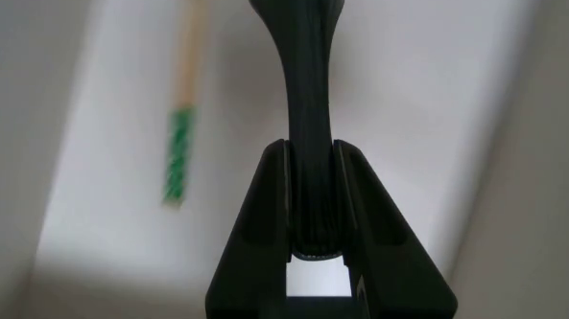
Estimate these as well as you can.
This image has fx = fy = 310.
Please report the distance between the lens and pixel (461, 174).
Close to 10 in.
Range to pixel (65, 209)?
Close to 10 in.
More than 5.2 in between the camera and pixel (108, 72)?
Yes.
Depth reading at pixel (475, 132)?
About 10 in.
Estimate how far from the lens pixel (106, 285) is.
Depth: 10 in.
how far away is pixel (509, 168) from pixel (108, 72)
About 12 in apart.
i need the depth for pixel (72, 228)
10 in or so.
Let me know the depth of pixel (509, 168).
9 in from the camera.
